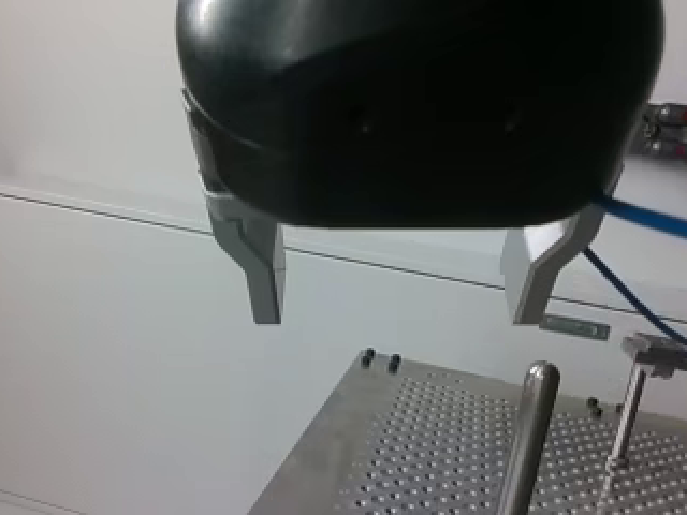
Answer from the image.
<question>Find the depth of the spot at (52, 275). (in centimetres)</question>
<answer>roughly 134.2 centimetres</answer>
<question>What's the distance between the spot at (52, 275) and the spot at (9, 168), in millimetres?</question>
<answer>roughly 461 millimetres</answer>
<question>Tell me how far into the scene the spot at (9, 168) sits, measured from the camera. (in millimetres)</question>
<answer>roughly 1643 millimetres</answer>
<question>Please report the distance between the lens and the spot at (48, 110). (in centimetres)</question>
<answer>roughly 159.5 centimetres</answer>
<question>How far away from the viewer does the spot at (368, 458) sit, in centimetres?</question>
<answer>roughly 48.2 centimetres</answer>
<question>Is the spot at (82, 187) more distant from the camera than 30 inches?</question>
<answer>yes</answer>
